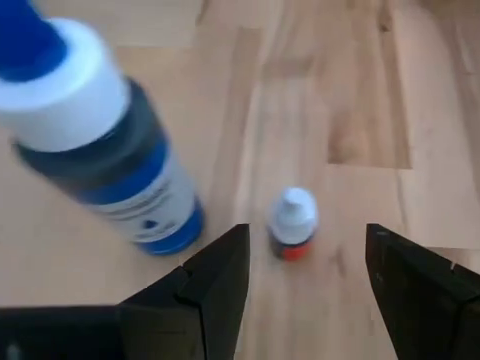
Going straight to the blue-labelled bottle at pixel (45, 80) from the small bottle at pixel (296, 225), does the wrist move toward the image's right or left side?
left
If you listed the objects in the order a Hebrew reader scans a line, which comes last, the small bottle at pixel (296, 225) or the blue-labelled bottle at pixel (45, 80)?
the blue-labelled bottle
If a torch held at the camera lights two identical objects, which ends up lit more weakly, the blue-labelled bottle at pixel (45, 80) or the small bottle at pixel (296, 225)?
the small bottle
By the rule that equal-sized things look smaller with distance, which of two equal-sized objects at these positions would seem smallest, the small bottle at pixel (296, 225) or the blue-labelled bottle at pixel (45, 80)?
the small bottle
